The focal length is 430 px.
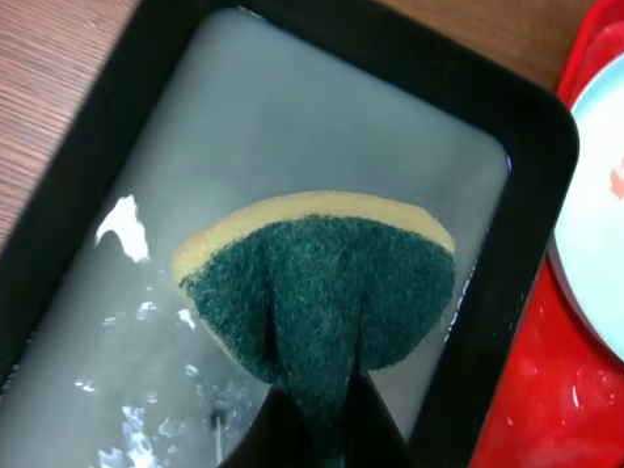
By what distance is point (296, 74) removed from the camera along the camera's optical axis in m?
0.207

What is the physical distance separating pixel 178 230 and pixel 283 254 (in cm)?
12.5

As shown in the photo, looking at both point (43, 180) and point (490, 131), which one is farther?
point (490, 131)

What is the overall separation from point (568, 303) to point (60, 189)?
0.235m

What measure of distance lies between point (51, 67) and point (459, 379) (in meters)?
0.231

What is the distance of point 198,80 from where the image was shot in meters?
0.201

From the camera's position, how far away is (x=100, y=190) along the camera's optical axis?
18.6cm

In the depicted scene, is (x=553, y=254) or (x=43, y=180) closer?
(x=43, y=180)

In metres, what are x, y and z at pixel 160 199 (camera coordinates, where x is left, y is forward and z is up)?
(0.068, 0.194, 0.015)

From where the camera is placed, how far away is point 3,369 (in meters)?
0.173

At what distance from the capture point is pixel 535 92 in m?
0.177

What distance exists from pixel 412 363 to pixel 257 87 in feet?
0.494

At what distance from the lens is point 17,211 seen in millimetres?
189

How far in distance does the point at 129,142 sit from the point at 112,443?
13.0 centimetres

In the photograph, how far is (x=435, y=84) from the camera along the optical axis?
0.653ft

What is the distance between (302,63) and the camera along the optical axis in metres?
0.208

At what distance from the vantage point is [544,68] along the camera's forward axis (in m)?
0.228

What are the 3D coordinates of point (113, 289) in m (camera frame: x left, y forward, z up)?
(0.086, 0.188, -0.024)

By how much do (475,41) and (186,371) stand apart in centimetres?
22.0

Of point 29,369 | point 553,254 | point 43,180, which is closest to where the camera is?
point 43,180

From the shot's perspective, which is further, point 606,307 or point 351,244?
point 606,307

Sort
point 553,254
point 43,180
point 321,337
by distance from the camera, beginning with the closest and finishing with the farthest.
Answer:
point 321,337 < point 43,180 < point 553,254

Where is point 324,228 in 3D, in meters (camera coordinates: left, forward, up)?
(-0.002, 0.081, 0.001)
